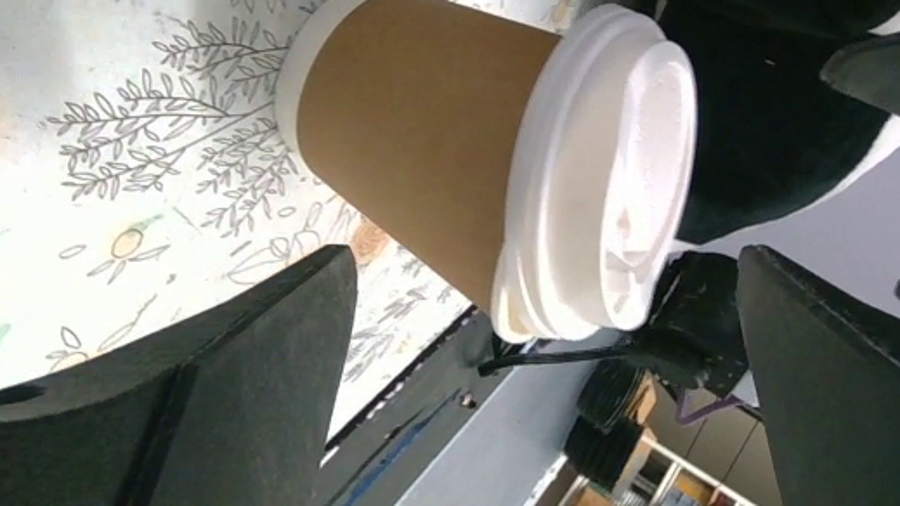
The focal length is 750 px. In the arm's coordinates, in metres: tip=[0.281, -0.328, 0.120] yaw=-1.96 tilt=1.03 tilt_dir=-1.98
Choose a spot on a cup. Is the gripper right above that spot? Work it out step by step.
Cup: pixel (498, 132)
Spot straight below the gripper: (186, 60)
Error right in the image ≈ 0.023 m
Error up in the image ≈ -0.004 m
Image right, in the arm's axes = (cos(yaw), sin(yaw)) = (cos(-1.96), sin(-1.96)) = (-0.379, -0.925)
Image up, in the arm's axes = (-sin(yaw), cos(yaw)) = (0.925, -0.379)
Move = error right × image right + error up × image up = 0.023 × (-0.379, -0.925) + (-0.004) × (0.925, -0.379) = (-0.012, -0.020) m
Goal = tip + move = (0.281, -0.328) + (-0.012, -0.020) = (0.269, -0.348) m
Length of the move = √((-0.012)² + (-0.020)²) = 0.023 m
Lined up (within 0.02 m)? 0.023 ≥ 0.02, so no
